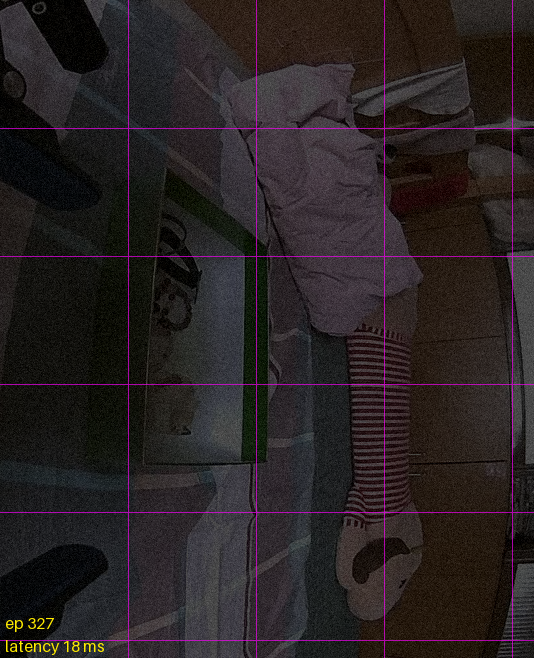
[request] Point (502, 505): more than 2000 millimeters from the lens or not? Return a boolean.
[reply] false
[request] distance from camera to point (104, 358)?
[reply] 325 millimeters
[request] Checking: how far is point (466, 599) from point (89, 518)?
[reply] 1291 millimeters
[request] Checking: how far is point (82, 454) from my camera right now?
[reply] 308 millimeters
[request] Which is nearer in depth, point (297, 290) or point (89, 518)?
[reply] point (89, 518)
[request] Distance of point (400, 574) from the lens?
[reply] 895 millimeters
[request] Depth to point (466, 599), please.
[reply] 989 millimeters
